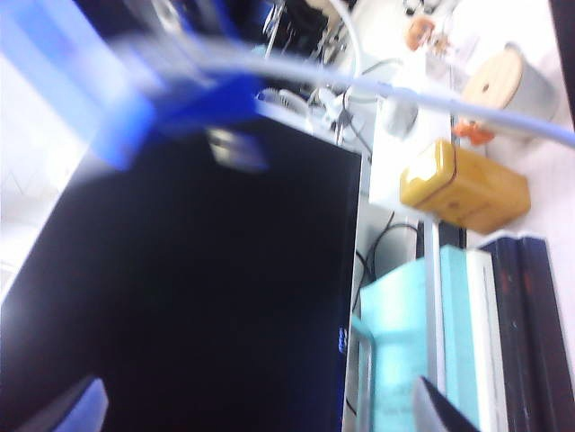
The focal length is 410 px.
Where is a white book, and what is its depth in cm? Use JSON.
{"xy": [491, 405], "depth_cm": 37.7}
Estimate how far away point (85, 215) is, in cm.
38.0
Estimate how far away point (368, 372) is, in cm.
53.0
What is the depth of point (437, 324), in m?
0.435
